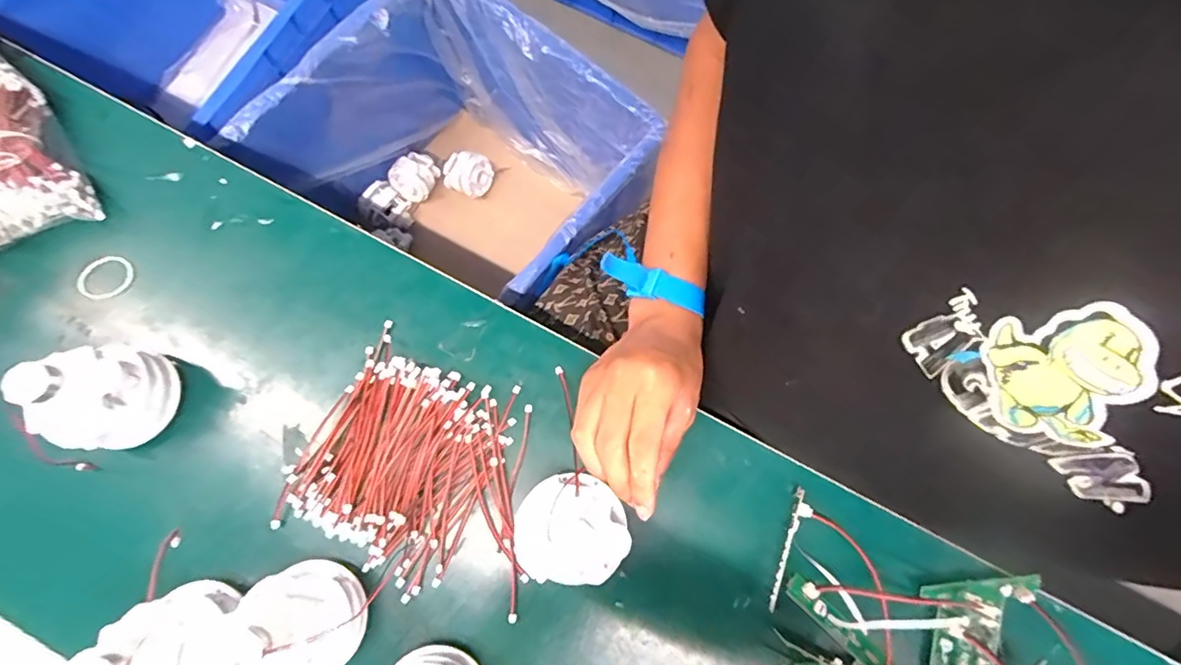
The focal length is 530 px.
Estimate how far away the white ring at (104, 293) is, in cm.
40.3
